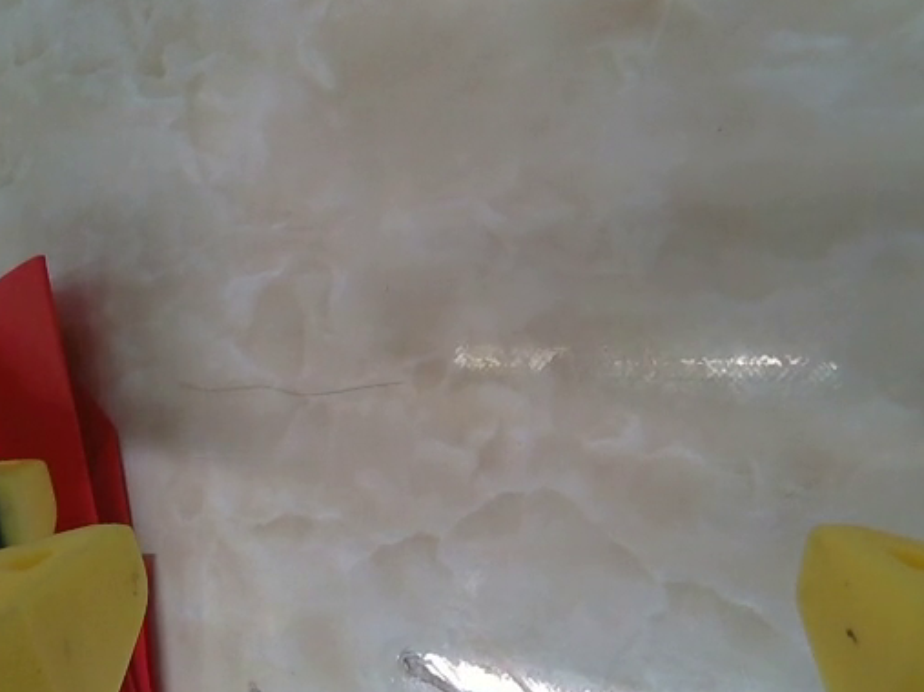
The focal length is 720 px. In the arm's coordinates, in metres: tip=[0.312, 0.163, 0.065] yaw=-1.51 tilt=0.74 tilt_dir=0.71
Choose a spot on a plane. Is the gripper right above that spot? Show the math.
Plane: pixel (10, 374)
Spot straight below the gripper: (614, 493)
Offset right in the picture ≈ -0.187 m
Offset up in the picture ≈ 0.025 m
Picture right, in the arm's axes = (cos(yaw), sin(yaw)) = (cos(-1.51), sin(-1.51)) = (0.061, -0.998)
Picture up, in the arm's axes = (-sin(yaw), cos(yaw)) = (0.998, 0.061)
Move = offset right · picture right + offset up · picture up = -0.187 · (0.061, -0.998) + 0.025 · (0.998, 0.061) = (0.014, 0.188) m
New position = tip + move = (0.312, 0.163) + (0.014, 0.188) = (0.326, 0.351) m
Length of the move = √(0.014² + 0.188²) = 0.189 m
Lined up (within 0.02 m)? 0.189 ≥ 0.02, so no
